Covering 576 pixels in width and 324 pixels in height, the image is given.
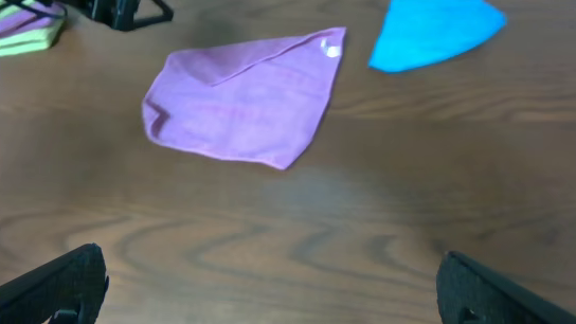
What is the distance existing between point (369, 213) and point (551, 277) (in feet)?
0.68

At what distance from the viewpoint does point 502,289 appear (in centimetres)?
7.4

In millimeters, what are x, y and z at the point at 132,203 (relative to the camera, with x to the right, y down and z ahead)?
(-221, 60, 480)

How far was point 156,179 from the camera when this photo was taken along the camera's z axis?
49.6 cm

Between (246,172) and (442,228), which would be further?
(246,172)

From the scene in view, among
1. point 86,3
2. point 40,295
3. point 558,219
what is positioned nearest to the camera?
point 40,295

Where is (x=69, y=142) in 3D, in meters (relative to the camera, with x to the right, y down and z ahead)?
(-0.358, -0.032, 0.540)

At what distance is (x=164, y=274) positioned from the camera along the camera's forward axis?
42.9cm

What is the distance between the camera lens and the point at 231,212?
0.46 metres

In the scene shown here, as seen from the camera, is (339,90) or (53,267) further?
(339,90)

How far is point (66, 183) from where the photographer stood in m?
0.50

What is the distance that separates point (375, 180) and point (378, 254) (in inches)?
3.91

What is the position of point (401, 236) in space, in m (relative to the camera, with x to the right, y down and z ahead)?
(0.140, 0.092, 0.433)

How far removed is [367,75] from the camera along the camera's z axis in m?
0.56

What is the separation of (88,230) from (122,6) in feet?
0.99

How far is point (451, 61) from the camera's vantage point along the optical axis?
564mm

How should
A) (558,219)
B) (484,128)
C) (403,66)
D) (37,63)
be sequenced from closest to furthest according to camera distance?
(558,219) → (484,128) → (403,66) → (37,63)

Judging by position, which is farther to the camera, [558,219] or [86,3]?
[558,219]

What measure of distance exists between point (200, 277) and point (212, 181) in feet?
0.43

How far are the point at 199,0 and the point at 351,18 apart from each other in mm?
315

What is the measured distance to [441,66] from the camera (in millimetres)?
562

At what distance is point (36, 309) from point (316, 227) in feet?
1.29

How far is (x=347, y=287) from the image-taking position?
409mm
